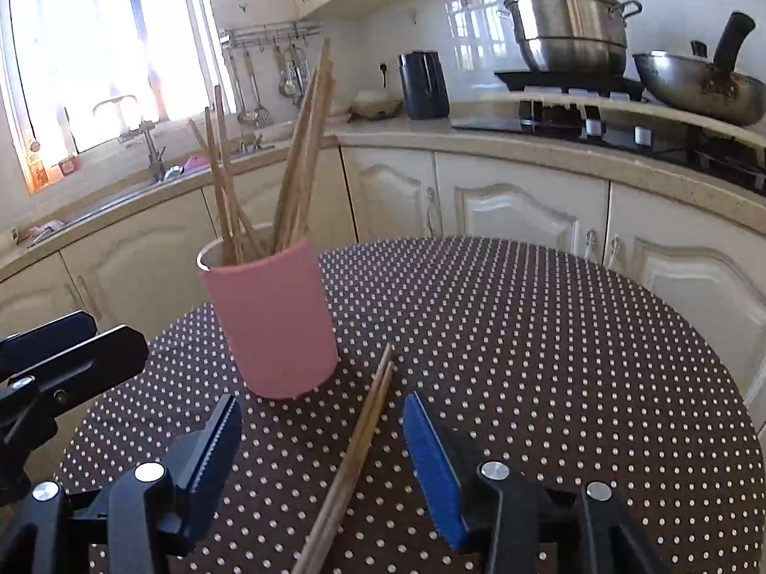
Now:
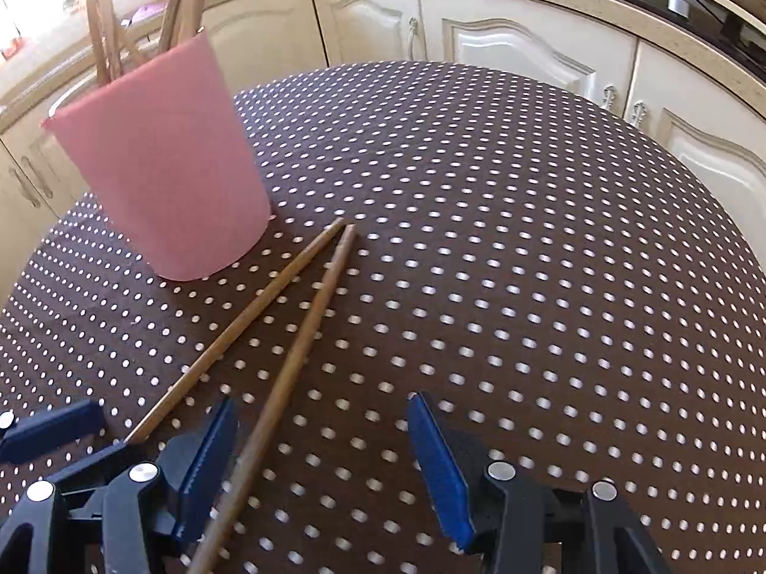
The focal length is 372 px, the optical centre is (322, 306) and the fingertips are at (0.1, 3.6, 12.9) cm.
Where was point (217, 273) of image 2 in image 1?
[303, 394]
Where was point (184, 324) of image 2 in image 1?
[279, 427]
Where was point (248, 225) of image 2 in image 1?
[324, 363]
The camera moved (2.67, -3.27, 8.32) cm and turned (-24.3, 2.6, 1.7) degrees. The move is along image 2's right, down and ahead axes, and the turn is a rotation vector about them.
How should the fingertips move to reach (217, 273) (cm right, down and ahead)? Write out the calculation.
Same point in image 1: (303, 394)
Lens distortion: small
With the camera's turn undone = (303, 394) rotated by (24.3, -2.6, -1.7) degrees = (286, 235)
Shift in x = 286 − 217 = 69 px
Pixels from centre = 286 − 322 = -36 px
Depth = (focal length × move right − pixels from centre × move ahead) ÷ shift = (372 × 2.67 − (-36) × 8.32) ÷ 69 = (993.24 − (-299.52)) ÷ 69 = 1292.76 ÷ 69 = 18.7 cm
Right of the camera = (x − centre x) × depth ÷ focal length = (217 − 322) × 18.7 ÷ 372 = -5.3 cm
Down from the camera = (y − centre y) × depth ÷ focal length = (273 − 306) × 18.7 ÷ 372 = -1.7 cm
From the fingertips = (right, down, depth) − fingertips = (-5.3, -1.7, 18.7) − (0.1, 3.6, 12.9) = (-5.4, -5.3, 5.8) cm
Between the fingers? no
